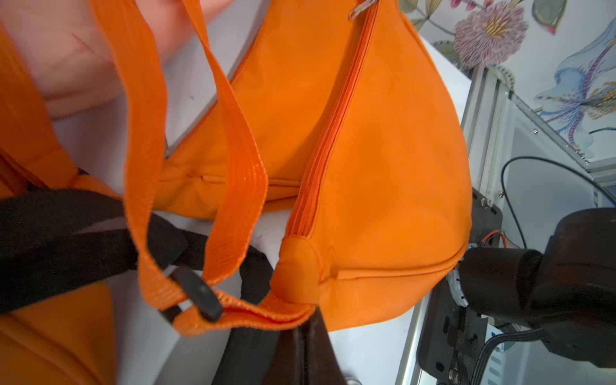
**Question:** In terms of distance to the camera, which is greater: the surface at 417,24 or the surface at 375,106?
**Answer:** The surface at 417,24.

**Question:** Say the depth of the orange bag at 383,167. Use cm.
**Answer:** 18.8 centimetres.

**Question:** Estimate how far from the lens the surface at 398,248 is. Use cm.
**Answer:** 18.2 centimetres.

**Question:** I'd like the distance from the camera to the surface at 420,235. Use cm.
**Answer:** 19.3 centimetres.

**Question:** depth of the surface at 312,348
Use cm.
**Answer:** 6.7 centimetres.

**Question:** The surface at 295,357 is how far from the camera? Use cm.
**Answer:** 6.4 centimetres.

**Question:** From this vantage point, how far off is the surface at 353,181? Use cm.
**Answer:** 17.7 centimetres.

